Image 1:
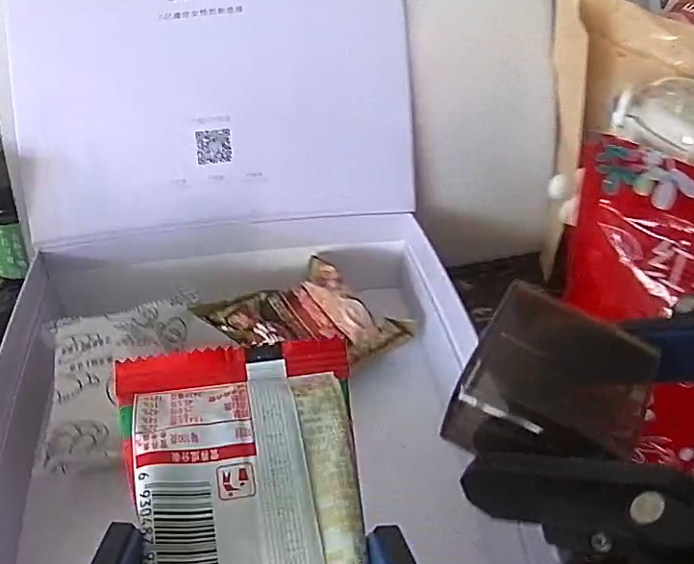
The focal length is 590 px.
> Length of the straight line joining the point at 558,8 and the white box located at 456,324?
209 mm.
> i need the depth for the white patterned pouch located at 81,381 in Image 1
245 mm.
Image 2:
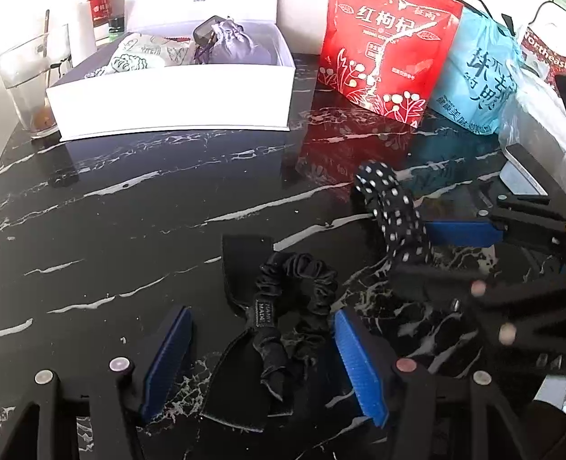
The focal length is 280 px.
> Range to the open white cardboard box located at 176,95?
193 mm.
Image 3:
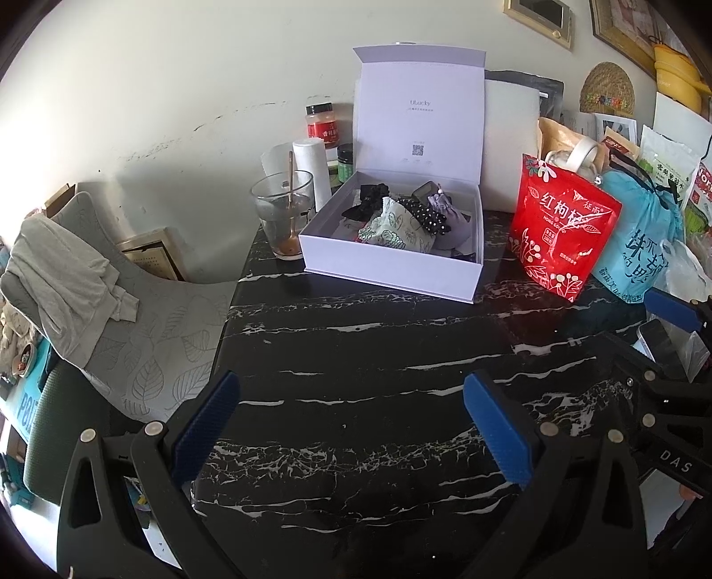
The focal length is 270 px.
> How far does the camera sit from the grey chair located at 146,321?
656 mm.
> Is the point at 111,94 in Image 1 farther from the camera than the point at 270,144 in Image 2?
Yes.
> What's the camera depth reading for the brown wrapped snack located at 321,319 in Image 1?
304 mm.
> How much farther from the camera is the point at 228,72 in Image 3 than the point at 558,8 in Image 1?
137 mm.
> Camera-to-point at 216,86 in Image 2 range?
192 mm.
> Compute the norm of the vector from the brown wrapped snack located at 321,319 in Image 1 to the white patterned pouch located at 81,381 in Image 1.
124 mm.
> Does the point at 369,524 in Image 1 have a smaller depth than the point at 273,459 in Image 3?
No.
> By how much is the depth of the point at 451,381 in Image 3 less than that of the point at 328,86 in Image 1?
78 mm.
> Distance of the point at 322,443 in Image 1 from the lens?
129 mm.
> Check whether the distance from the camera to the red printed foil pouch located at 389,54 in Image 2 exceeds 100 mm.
Yes.
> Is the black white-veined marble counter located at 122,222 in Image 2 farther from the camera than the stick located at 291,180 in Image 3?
No.
